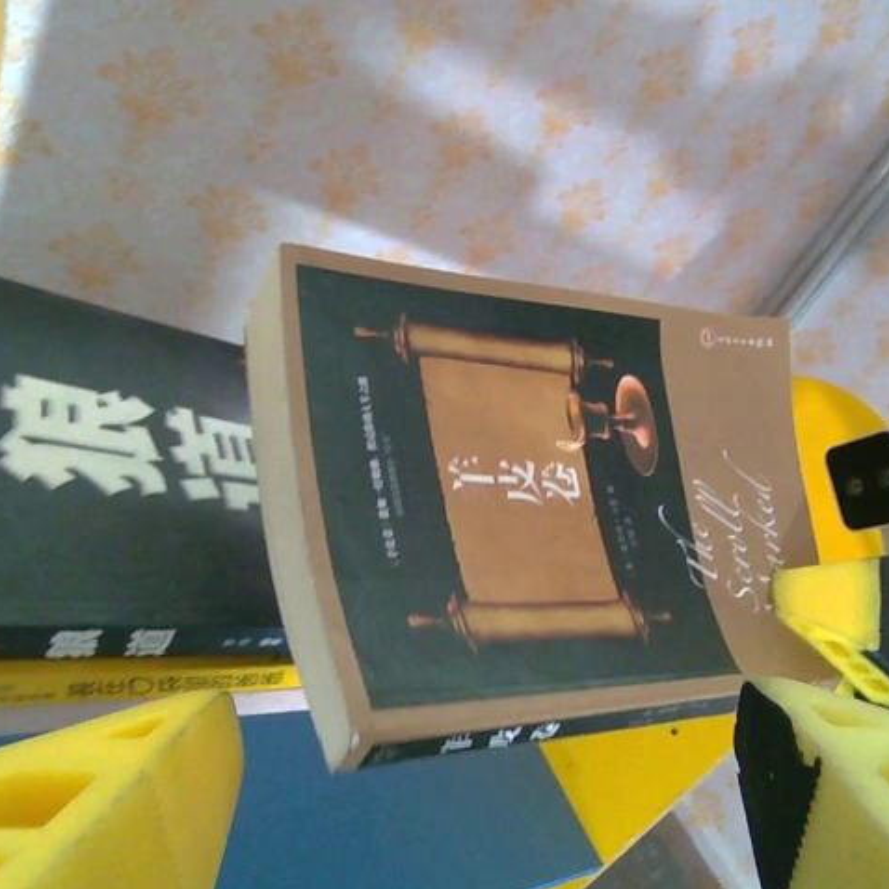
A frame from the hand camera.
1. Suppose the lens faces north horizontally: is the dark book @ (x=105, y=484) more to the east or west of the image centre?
west
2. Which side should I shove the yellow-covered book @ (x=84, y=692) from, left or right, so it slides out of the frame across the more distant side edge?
left
